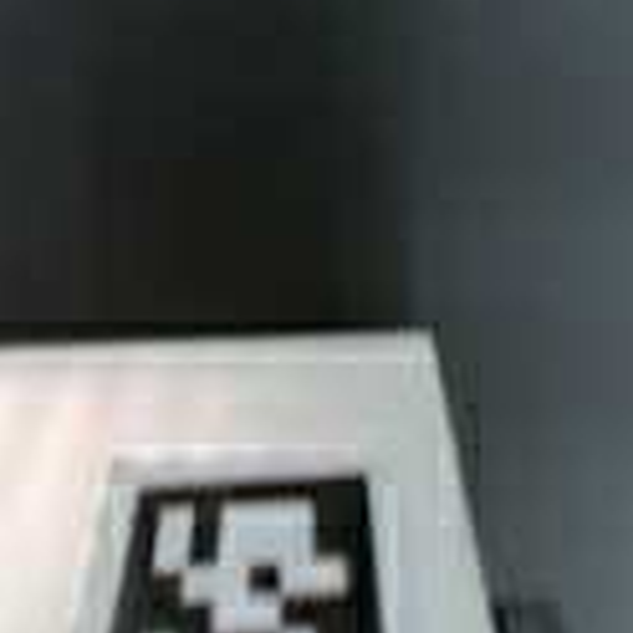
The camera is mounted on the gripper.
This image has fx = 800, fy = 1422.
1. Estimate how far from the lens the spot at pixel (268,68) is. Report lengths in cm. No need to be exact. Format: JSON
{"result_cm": 11}
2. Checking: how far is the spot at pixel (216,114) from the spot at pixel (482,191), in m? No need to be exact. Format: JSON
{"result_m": 0.04}
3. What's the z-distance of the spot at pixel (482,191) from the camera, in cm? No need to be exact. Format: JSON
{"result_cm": 12}
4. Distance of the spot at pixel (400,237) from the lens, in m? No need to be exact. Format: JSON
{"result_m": 0.12}
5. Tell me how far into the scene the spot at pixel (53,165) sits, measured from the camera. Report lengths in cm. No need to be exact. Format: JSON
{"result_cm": 11}
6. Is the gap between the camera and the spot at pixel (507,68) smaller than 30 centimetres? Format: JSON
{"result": true}
